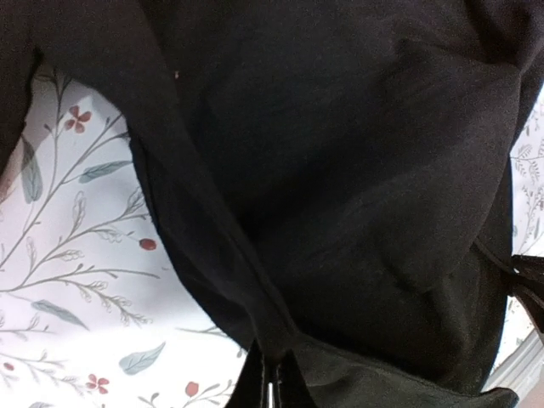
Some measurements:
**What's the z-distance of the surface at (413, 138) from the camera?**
approximately 11.8 cm

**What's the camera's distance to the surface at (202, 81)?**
approximately 11.7 cm

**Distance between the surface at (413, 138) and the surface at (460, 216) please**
approximately 4.4 cm

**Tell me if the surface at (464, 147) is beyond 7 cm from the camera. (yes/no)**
yes

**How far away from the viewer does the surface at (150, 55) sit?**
approximately 9.8 cm

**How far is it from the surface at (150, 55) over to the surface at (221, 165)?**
approximately 5.6 cm

